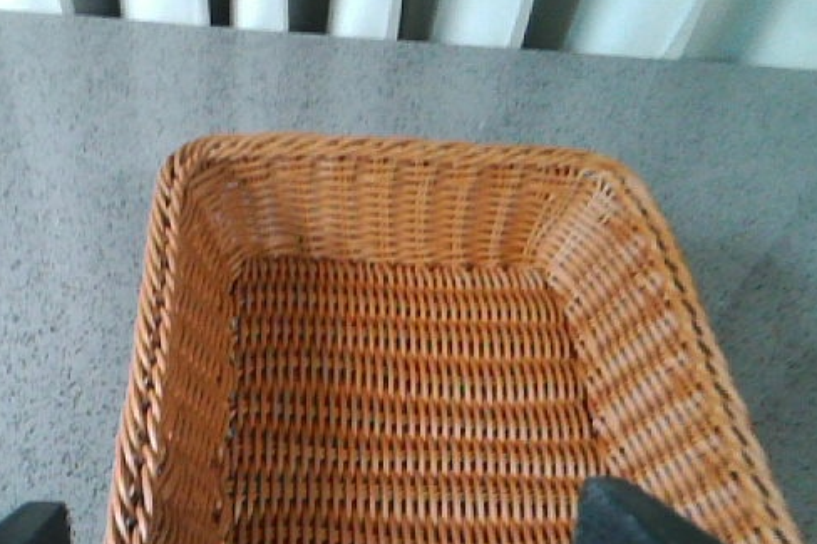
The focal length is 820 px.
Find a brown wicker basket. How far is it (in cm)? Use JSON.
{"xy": [400, 340], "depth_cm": 40.5}
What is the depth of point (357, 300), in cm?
41.9
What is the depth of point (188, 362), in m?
0.345
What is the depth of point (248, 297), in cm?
41.4
